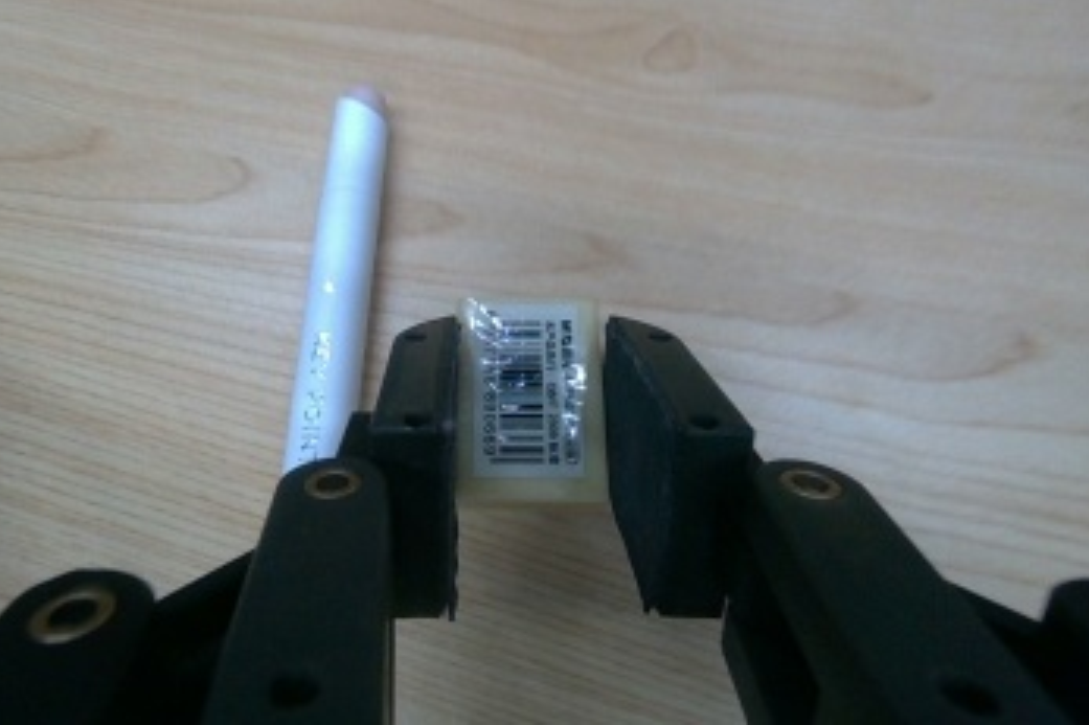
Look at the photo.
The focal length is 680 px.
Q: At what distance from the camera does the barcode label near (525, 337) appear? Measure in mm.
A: Roughly 108 mm from the viewpoint.
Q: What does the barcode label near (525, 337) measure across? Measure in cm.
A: 1.6 cm or so.
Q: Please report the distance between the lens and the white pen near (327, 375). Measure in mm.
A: Around 126 mm.
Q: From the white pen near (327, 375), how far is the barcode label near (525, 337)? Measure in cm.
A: I get 3.9 cm.
